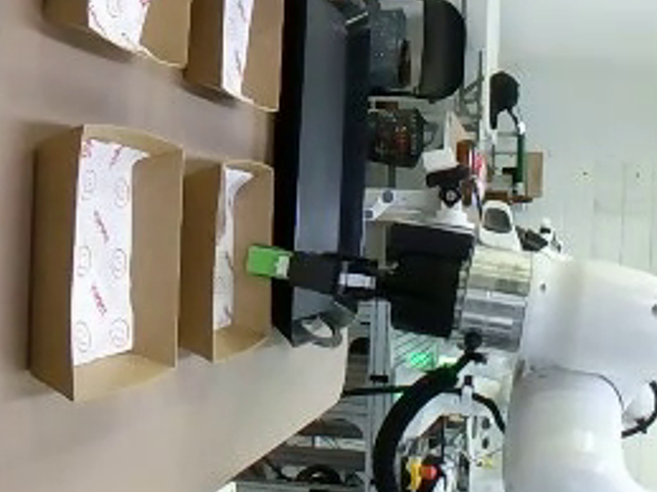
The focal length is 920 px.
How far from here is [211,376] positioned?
28.61 inches

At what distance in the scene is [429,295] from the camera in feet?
2.290

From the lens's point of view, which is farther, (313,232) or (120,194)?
(313,232)

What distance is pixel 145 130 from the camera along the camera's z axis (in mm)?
595

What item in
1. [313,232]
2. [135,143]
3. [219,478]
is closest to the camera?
[135,143]

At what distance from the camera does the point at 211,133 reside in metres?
0.707

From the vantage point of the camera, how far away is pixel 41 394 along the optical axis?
0.482 metres

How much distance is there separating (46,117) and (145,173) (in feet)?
0.370

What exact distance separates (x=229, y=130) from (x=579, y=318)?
31.4 centimetres

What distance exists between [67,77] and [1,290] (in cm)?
12.9

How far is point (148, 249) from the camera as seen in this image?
1.909 ft

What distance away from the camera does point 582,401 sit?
68.4 cm

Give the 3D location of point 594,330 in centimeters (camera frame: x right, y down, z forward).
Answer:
(20.2, 6.4, 67.6)

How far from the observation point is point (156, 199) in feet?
1.912

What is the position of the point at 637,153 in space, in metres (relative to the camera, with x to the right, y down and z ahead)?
(1.622, -0.491, 4.624)

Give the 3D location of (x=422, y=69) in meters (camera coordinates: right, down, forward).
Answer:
(0.377, -0.716, 3.665)

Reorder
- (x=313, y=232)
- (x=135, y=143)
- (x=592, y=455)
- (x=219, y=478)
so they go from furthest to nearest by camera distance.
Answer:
(x=313, y=232)
(x=219, y=478)
(x=592, y=455)
(x=135, y=143)

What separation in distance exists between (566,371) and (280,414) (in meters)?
0.327

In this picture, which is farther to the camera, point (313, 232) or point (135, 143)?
point (313, 232)

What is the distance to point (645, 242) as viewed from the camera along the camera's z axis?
15.245ft

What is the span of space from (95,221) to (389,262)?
0.262 metres

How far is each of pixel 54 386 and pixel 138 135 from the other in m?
0.164
